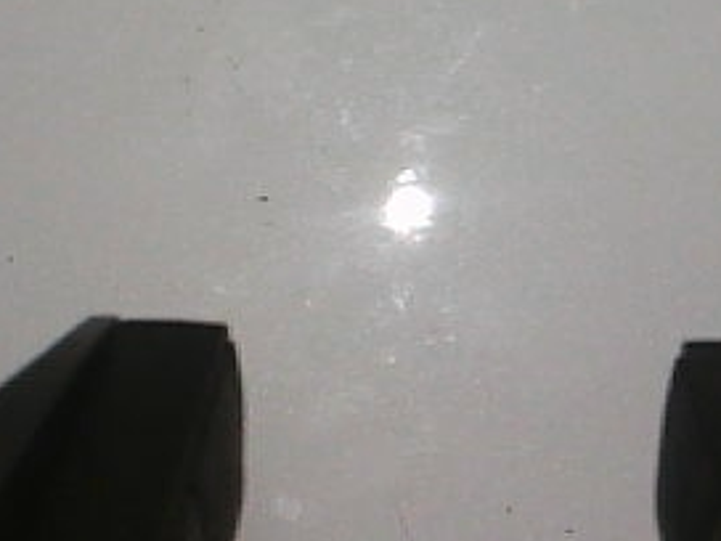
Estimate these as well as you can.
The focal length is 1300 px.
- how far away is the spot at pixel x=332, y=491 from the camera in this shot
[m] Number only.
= 0.340
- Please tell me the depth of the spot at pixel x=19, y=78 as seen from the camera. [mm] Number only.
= 418
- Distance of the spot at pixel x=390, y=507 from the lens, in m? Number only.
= 0.336
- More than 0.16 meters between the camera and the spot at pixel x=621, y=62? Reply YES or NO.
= YES
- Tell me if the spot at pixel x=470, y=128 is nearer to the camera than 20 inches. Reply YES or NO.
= YES
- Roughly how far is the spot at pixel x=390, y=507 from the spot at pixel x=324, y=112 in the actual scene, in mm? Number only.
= 125
